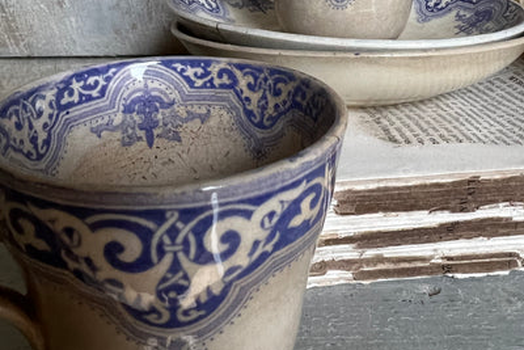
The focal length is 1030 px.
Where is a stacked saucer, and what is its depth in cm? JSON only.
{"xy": [362, 67], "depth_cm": 42.7}
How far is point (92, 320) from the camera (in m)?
0.30
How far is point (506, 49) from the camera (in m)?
0.44
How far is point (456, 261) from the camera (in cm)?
39.2
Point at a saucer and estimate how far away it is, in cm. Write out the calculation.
Position in the image: (379, 67)
Edges: (174, 36), (515, 59)
Size in pixels = √((515 - 174)² + (59 - 36)²) = 342 px
Real size ≈ 14.4 cm
Depth = focal length · real size / size in pixels = 1030 · 14.4 / 342 = 43.4 cm
